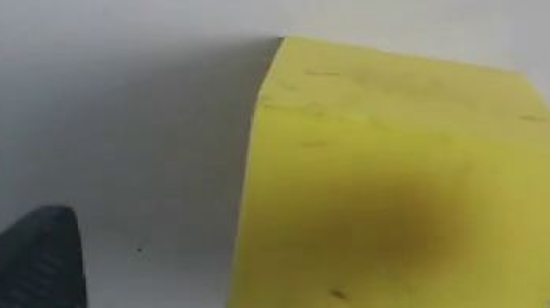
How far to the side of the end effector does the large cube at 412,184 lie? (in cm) 1.5 right
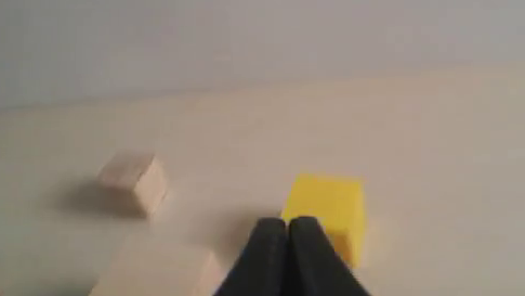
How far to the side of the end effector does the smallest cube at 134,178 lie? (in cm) 14.4 left
